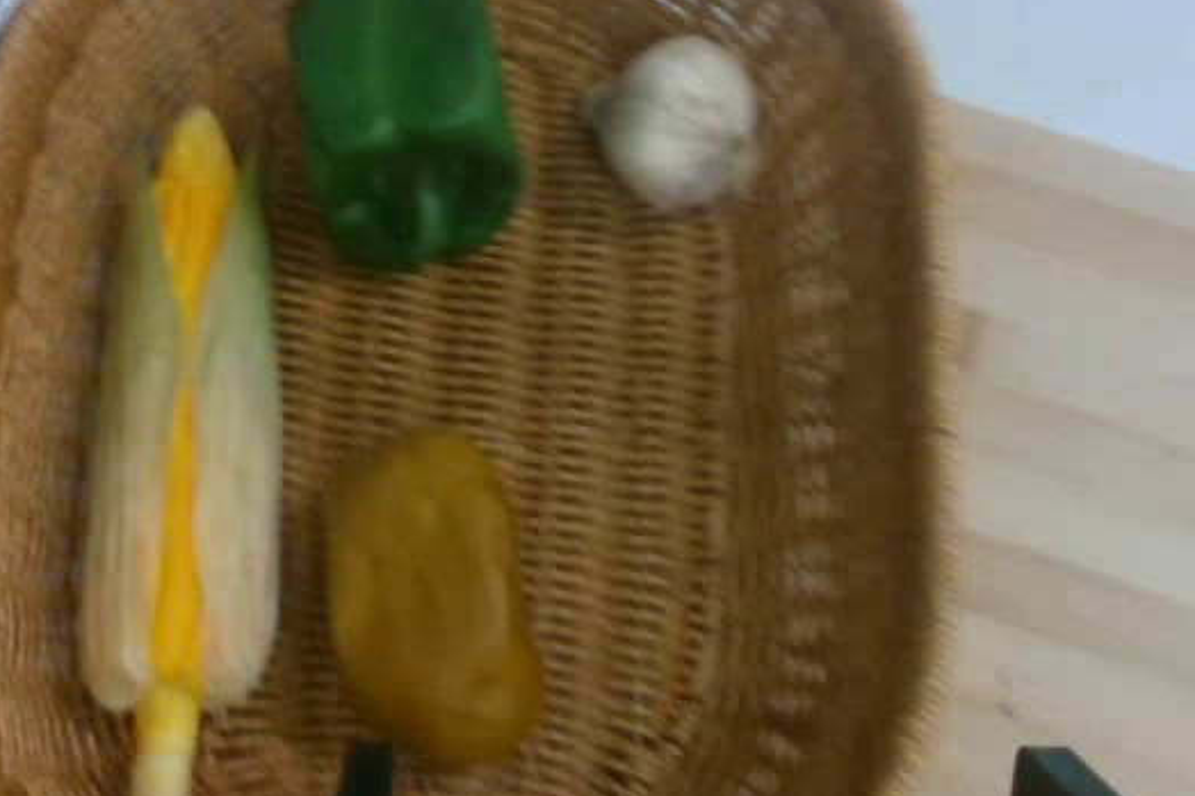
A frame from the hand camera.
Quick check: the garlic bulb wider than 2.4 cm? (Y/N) Y
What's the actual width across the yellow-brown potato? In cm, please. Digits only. 5.2
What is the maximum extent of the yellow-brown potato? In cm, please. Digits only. 9.0
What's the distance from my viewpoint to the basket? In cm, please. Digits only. 38.1
